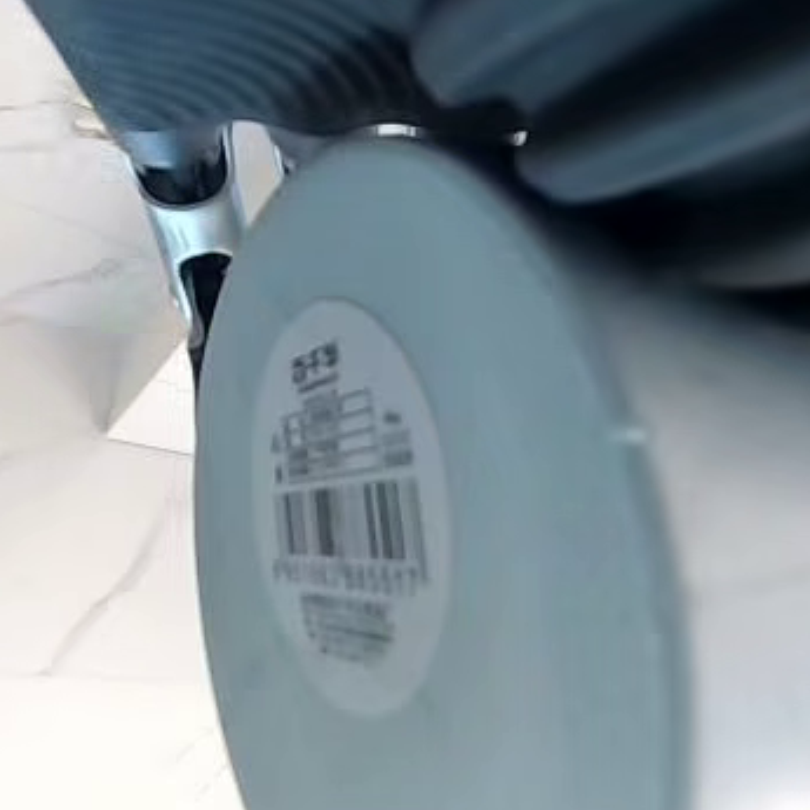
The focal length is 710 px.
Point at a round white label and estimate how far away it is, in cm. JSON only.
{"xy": [351, 489], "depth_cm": 8.1}
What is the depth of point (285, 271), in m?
0.089
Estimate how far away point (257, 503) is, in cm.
9.7
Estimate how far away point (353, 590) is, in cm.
8.2
